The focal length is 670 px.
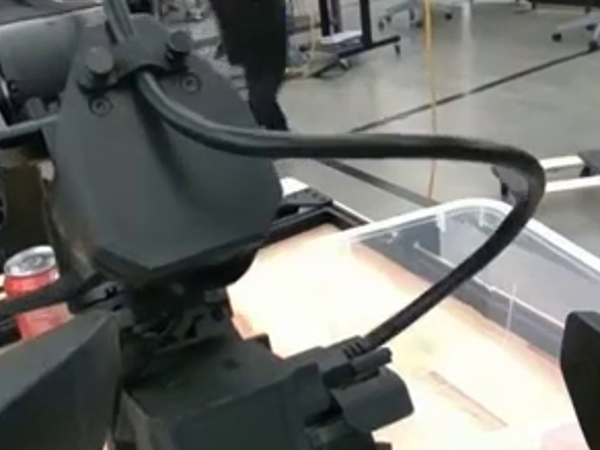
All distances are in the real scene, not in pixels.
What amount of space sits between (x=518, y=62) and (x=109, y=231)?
5.022 meters

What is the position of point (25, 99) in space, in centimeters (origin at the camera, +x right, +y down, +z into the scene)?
(-10.5, -4.8, 25.0)

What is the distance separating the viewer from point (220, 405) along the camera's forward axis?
19.4 cm

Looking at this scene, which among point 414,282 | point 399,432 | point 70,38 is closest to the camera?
point 70,38

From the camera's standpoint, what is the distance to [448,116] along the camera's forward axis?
396.5cm

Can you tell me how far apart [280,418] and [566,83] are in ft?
14.709

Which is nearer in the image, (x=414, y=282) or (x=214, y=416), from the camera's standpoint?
(x=214, y=416)

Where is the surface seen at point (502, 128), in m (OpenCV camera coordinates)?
(1.105, -0.529, 3.683)

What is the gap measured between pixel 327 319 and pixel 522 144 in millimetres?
2990

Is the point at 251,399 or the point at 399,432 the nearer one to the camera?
the point at 251,399

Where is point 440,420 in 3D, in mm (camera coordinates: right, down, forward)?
(116, 162, 555)

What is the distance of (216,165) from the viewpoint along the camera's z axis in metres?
0.195

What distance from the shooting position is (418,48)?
17.579 ft

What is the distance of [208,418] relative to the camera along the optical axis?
7.54 inches

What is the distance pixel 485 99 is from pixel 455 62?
3.153 feet

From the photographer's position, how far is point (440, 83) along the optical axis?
4539 millimetres

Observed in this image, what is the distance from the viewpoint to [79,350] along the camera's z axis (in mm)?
87

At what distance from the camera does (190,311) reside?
234mm

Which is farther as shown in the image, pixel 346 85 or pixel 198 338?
pixel 346 85

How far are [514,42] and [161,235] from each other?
18.312 feet

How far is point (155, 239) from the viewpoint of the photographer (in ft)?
0.605

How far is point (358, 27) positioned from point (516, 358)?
529.5cm

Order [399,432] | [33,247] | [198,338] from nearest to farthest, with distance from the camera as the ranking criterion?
[198,338] < [399,432] < [33,247]
